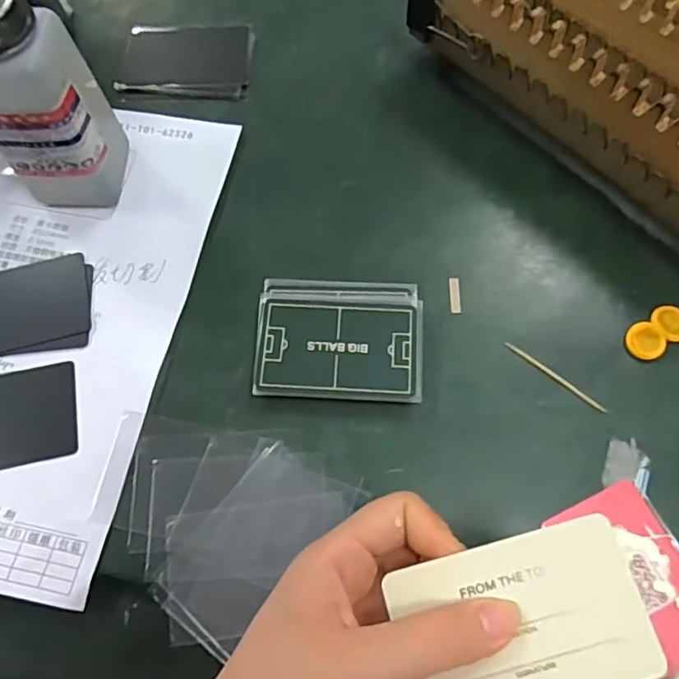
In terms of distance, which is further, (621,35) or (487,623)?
(621,35)

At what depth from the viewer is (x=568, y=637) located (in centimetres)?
19.9

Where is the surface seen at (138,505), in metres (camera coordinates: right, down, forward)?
(-0.102, 0.084, 0.296)

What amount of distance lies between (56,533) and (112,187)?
0.664ft

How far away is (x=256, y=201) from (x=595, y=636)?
28.3 cm

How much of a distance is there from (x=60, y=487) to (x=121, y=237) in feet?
0.501

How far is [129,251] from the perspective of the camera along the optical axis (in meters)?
0.355

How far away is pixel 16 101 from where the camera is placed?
0.293 meters

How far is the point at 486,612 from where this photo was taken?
0.197 metres

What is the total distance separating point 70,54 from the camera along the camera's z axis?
30.8 cm

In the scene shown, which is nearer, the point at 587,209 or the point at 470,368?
the point at 470,368

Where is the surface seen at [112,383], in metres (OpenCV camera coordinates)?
(-0.125, 0.024, 0.320)

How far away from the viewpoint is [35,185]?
35.2cm

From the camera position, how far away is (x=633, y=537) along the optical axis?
0.286m

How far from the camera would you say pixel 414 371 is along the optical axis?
308mm

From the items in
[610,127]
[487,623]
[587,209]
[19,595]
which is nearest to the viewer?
[487,623]

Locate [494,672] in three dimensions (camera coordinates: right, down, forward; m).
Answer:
(0.053, 0.113, 0.198)

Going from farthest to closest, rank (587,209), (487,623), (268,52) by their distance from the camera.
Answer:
(268,52) > (587,209) > (487,623)

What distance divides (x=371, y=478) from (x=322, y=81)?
0.270 metres

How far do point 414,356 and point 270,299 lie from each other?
87mm

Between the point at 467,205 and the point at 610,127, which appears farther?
the point at 467,205

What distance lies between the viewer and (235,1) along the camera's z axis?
0.433m

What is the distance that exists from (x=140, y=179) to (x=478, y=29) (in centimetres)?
22.9
